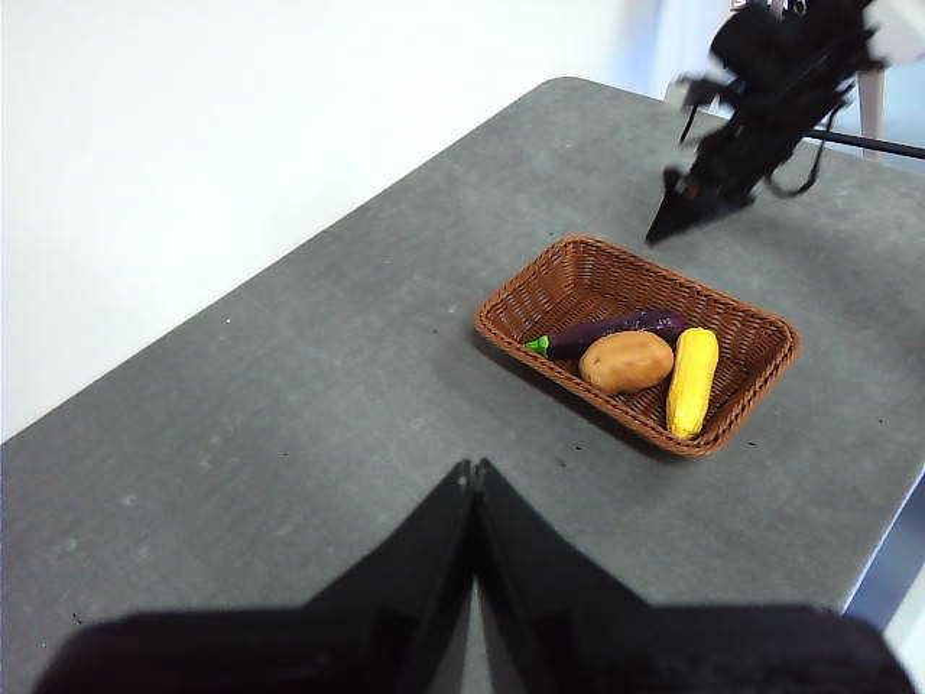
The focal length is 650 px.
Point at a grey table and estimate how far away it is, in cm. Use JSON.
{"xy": [334, 376], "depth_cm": 76.7}
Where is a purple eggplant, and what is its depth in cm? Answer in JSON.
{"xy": [575, 339], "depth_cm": 70.7}
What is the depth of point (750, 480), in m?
0.610
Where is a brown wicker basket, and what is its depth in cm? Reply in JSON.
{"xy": [730, 326], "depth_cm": 69.0}
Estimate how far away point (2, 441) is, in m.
0.762
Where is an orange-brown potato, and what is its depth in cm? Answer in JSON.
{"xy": [625, 363], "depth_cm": 65.2}
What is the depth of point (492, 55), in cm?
104.5
